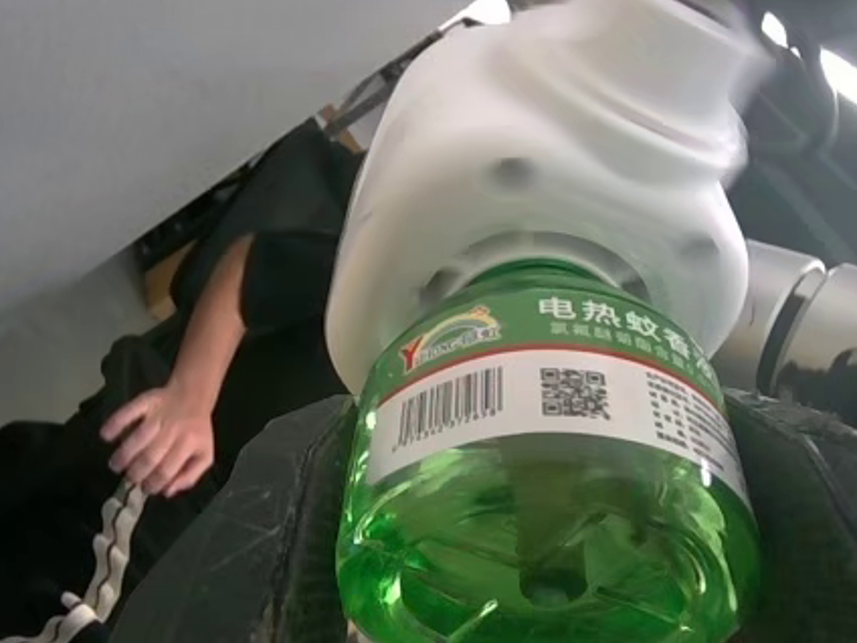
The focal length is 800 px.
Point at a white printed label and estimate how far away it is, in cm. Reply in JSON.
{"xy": [530, 391], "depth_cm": 7.1}
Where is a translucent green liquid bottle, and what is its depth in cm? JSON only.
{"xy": [546, 532], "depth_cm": 7.5}
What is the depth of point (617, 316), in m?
0.082
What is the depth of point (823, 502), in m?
0.069
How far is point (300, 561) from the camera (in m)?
0.066
